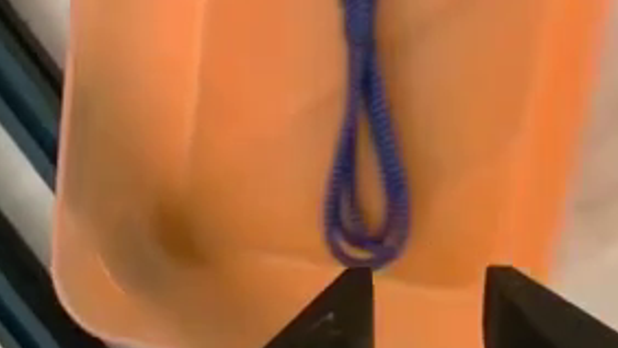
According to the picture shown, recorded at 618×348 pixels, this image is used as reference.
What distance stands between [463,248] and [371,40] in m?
0.07

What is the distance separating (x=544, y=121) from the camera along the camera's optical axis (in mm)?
220

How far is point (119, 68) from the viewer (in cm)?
21.3

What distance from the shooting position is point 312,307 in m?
0.09

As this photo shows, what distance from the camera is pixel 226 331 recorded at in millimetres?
203

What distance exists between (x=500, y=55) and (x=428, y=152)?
0.04m

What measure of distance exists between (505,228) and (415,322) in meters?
0.04

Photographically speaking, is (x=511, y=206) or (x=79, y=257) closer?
(x=79, y=257)

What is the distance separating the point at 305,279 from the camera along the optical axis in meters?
0.25

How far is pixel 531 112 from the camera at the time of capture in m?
0.22

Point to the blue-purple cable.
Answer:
(367,18)

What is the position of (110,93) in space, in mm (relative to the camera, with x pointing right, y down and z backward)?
(-57, -23, -209)

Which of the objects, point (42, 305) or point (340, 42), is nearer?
point (340, 42)

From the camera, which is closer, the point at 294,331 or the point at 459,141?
the point at 294,331

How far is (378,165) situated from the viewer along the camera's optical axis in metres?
0.24

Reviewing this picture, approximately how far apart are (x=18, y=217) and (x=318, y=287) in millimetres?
119

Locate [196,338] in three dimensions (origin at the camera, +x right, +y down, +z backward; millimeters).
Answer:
(-31, 45, -197)

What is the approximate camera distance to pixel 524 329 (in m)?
0.08
